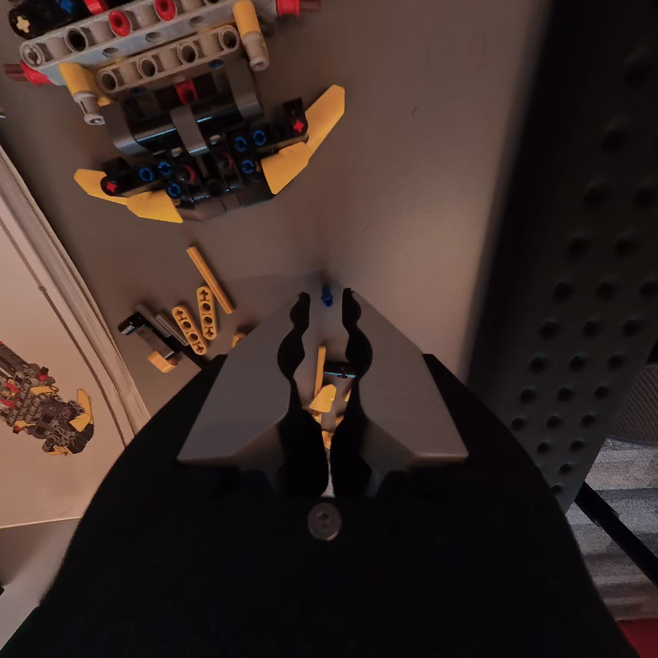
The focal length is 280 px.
Query: Does the point at <447, 225> lie farther from the camera than the point at <601, 484>?
Result: No.
Query: Please report the distance between the lens and the point at <200, 197>. (in m) Use a full sentence.
Result: From where the picture was taken, the point at <200, 197> is about 0.117 meters away.
Query: distance camera the point at <284, 506>
(in m) Use a full sentence.
Result: The image puts the point at <284, 506> at a depth of 0.052 meters.
Query: Checking: how far is the point at <230, 38> from my camera right now? (in m) Use a full sentence.
Result: Looking through the camera, the point at <230, 38> is about 0.102 meters away.
Query: Could you tell me how far apart the point at <502, 27> and the point at <284, 506> really are? (in m) Use a full sentence.
Result: The Euclidean distance from the point at <502, 27> to the point at <284, 506> measures 0.190 meters.
